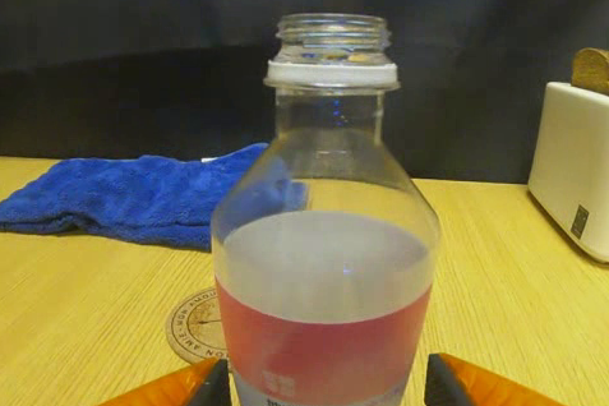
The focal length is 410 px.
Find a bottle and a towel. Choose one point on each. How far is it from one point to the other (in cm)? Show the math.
Bottle: pixel (326, 233), depth ≈ 8.2 cm
Towel: pixel (138, 201), depth ≈ 37.4 cm
Difference in the image plane ≈ 18.4 cm
Depth difference = 37.4 − 8.2 = 29.2 cm
Straight-line distance = √(difference in the image plane² + depth difference²) = √(18.4² + 29.2²) = 34.5 cm
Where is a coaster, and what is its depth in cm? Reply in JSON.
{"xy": [195, 318], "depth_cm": 24.5}
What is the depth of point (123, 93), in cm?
53.5
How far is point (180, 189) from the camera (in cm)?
39.5
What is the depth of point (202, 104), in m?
0.532
